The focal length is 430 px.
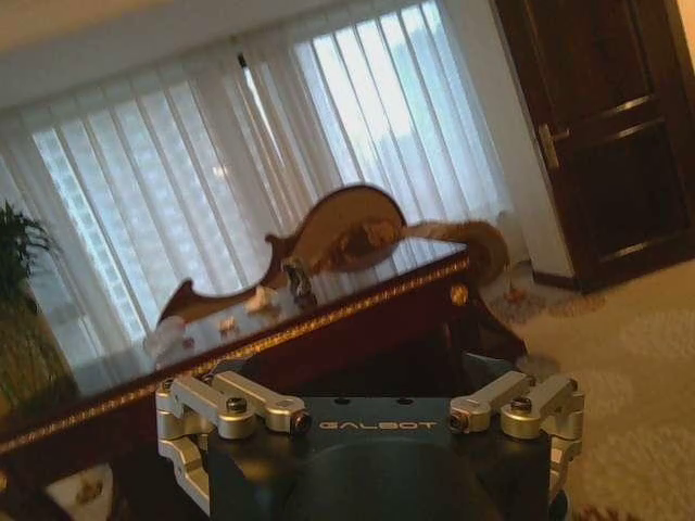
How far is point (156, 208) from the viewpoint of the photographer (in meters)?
2.93

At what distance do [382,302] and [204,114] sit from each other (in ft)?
8.02

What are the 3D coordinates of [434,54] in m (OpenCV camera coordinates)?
(0.661, -1.510, 3.058)

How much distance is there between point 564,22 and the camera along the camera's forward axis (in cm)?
209.4

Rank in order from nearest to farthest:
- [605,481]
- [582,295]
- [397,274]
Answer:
[397,274], [605,481], [582,295]

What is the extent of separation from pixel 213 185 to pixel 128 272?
854 millimetres

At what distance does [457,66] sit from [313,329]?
2805mm

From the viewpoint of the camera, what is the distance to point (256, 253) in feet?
10.00

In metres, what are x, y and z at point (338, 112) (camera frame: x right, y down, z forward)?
(-0.038, -1.079, 3.033)

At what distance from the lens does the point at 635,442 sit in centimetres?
131.7

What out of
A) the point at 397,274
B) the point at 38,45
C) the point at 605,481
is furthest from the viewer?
the point at 38,45

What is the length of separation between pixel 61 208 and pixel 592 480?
325.7cm

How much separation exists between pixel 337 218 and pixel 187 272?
1.23m

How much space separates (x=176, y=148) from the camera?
9.523ft

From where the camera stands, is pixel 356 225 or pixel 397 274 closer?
pixel 397 274

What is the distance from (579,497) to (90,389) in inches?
52.55

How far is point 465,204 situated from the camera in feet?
10.53

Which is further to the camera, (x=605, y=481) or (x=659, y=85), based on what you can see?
(x=659, y=85)

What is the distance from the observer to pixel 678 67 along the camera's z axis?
2081mm

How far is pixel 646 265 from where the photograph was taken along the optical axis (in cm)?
232.6

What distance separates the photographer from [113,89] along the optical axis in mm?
2801

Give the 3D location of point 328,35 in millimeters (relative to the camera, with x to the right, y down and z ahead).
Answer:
(-107, -1601, 2963)

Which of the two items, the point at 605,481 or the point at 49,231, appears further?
the point at 49,231
